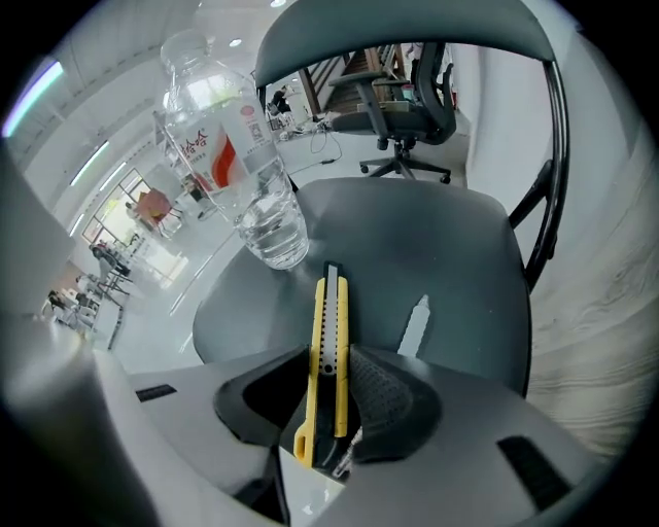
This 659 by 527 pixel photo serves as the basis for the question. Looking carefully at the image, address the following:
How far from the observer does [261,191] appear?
0.107m

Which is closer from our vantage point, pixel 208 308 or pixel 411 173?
pixel 208 308

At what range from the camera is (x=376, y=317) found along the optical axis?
0.123m

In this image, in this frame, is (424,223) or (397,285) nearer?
(397,285)

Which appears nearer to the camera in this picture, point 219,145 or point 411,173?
point 219,145

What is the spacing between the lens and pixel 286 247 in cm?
15.4

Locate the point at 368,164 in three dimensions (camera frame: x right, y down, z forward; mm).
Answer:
(274, -740, 973)

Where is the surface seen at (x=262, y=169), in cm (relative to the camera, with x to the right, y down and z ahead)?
(-5.0, -7.3, 9.8)

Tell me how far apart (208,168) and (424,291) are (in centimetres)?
19.2

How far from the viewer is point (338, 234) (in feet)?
0.630

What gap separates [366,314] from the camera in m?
0.127

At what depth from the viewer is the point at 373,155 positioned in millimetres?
1080

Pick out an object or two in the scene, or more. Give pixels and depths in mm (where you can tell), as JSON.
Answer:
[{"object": "water bottle", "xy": [239, 155]}, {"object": "yellow utility knife", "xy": [327, 351], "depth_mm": 109}]

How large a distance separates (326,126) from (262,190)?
1646 millimetres

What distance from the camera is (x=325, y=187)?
279 mm

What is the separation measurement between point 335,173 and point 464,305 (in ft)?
4.409

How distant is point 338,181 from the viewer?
0.284 metres

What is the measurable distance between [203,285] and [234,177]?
4.100ft
